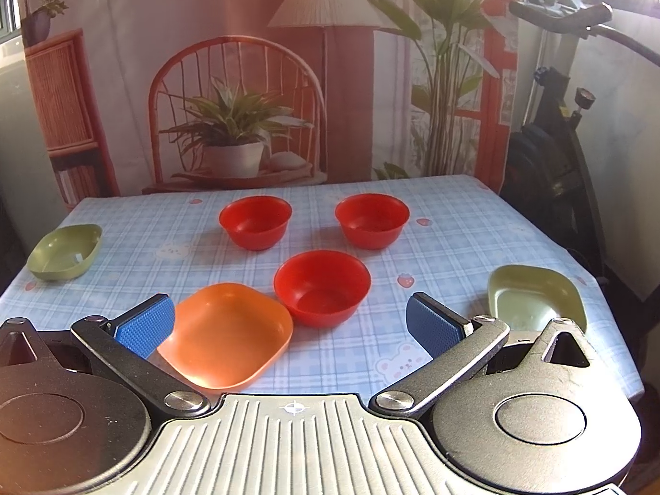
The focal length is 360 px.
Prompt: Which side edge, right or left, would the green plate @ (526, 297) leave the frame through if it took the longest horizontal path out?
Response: left

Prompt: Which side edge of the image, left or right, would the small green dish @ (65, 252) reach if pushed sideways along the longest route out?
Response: right

